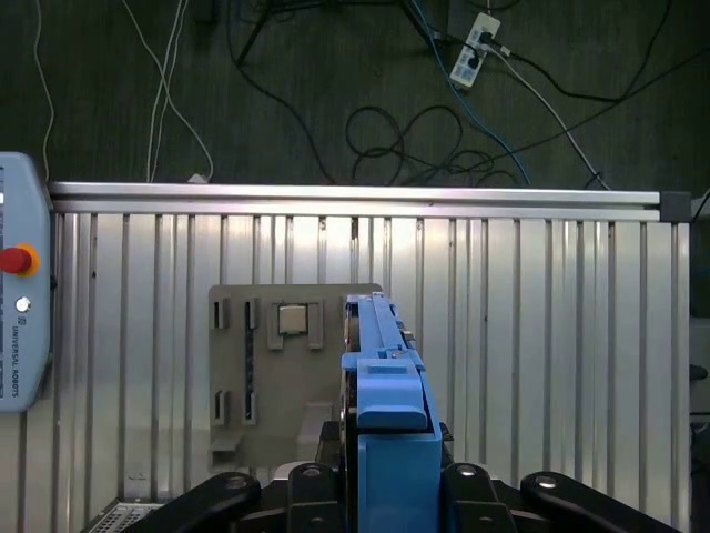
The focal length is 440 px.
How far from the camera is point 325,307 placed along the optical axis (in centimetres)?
52.7

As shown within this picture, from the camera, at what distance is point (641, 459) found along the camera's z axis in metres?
0.538

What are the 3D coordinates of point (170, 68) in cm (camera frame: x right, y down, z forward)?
(-58.2, -64.9, 139.5)

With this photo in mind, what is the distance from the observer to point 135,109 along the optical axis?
54.87 inches

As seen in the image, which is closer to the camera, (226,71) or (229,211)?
(229,211)

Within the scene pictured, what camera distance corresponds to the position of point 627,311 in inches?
21.35

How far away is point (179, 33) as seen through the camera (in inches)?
54.91

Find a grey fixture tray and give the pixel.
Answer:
(240, 376)

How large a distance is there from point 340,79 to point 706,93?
47.05 inches

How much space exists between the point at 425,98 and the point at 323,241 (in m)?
1.031

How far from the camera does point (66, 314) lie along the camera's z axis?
53.2 centimetres

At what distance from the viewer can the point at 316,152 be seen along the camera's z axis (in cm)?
139.2

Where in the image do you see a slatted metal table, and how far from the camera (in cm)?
(533, 333), 54.0 cm

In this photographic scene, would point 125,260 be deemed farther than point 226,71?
No

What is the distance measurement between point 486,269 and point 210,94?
1.189m

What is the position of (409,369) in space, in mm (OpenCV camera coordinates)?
(16, 28, 126)

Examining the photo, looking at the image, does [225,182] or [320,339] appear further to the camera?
[225,182]

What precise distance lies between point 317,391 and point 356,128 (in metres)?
1.055

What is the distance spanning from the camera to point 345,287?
530 mm

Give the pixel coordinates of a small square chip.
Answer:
[292, 320]
